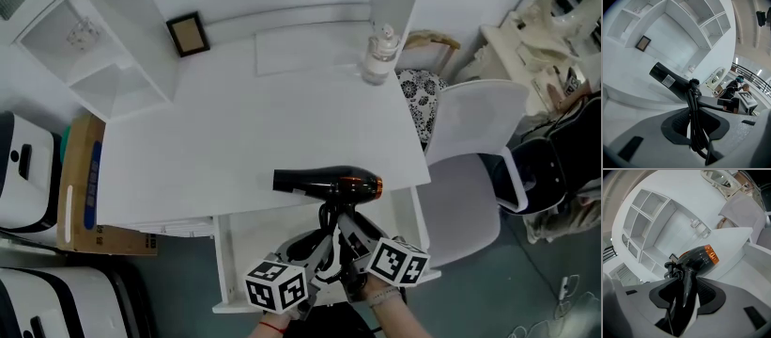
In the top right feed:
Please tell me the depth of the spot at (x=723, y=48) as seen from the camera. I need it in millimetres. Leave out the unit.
824

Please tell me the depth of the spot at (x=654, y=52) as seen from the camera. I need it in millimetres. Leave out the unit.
474

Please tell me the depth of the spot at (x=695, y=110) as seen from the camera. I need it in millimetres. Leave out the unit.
103

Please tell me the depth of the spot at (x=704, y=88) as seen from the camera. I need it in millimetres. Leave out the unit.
624

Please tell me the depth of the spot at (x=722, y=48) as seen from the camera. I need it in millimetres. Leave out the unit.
816

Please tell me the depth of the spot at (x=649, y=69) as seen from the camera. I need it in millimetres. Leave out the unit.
262

